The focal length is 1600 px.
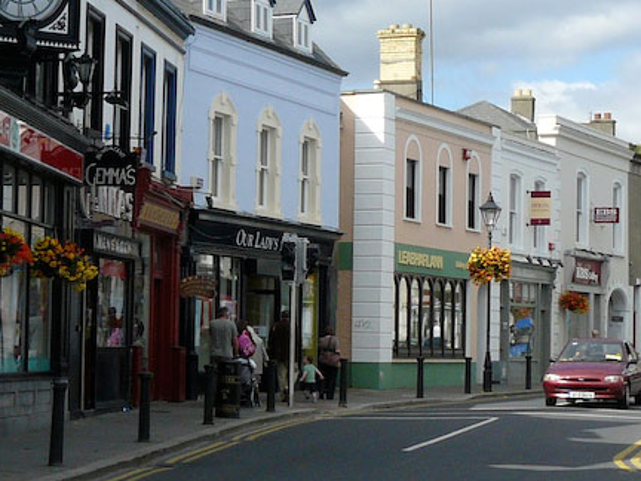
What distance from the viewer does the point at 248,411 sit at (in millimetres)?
29001

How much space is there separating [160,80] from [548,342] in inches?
959

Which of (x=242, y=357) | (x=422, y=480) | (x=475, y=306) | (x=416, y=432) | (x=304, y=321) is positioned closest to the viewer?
(x=422, y=480)

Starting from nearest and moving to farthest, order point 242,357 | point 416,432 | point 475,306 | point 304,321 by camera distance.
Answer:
1. point 416,432
2. point 242,357
3. point 304,321
4. point 475,306

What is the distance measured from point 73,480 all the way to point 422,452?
18.4 feet

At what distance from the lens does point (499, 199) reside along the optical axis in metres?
48.5

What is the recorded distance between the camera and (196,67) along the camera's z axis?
33.7 m

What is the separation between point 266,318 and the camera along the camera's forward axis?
37872 mm

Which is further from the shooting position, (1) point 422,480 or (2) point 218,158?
(2) point 218,158

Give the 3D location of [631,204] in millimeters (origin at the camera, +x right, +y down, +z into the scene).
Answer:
(11577, -1347, 59273)

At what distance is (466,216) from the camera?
47.1 meters

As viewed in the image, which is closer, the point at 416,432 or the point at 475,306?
the point at 416,432

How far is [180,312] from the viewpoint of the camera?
32.8m

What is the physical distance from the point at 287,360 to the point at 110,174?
1208 centimetres

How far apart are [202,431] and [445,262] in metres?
23.3

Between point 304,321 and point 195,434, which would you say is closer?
point 195,434

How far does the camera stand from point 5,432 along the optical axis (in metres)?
21.9

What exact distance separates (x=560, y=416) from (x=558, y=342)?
77.1ft

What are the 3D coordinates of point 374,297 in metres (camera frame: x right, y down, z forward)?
(1.42, 1.49, 41.84)

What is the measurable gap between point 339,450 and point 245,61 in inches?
653

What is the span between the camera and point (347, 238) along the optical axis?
4250 centimetres

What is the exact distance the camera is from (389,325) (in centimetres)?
4205

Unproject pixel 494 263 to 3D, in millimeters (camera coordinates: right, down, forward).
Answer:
(4647, 613, 42597)
